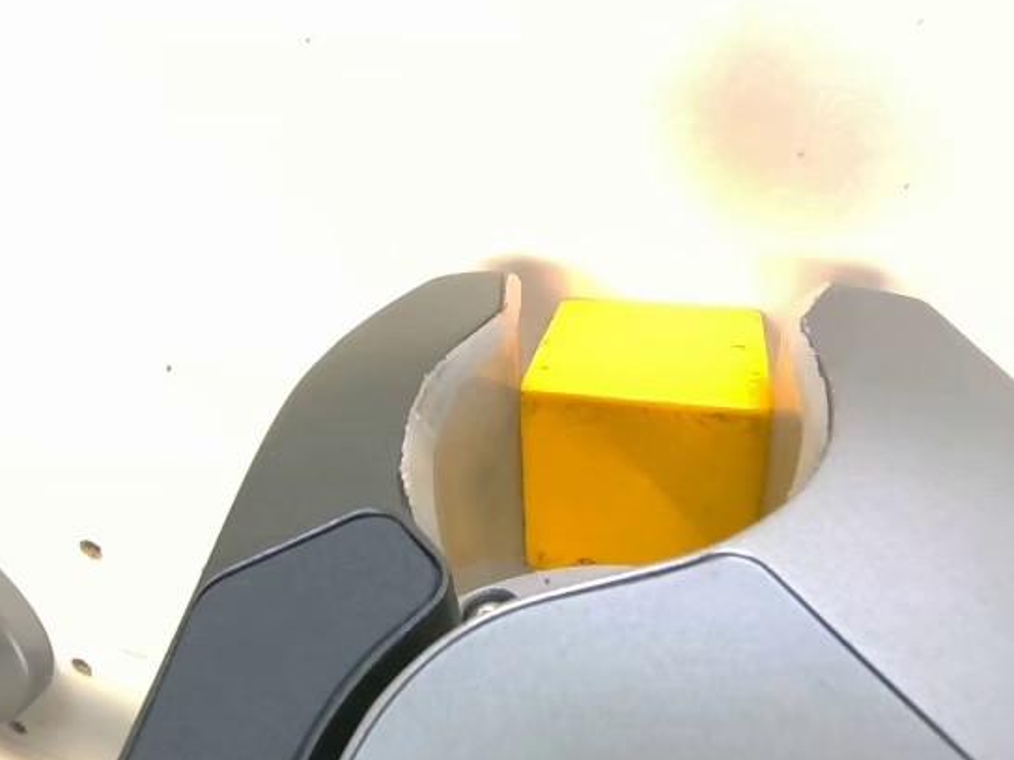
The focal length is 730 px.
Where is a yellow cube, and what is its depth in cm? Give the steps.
Position in the image: (643, 394)
Endpoints: (521, 434), (768, 434)
Size in pixels = 768 - 521 = 247 px
True size ≈ 3.8 cm
Depth = focal length * true size / size in pixels = 730 * 3.8 / 247 = 11.2 cm
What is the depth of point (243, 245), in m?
0.17
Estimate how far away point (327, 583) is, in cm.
6.8
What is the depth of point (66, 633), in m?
0.26
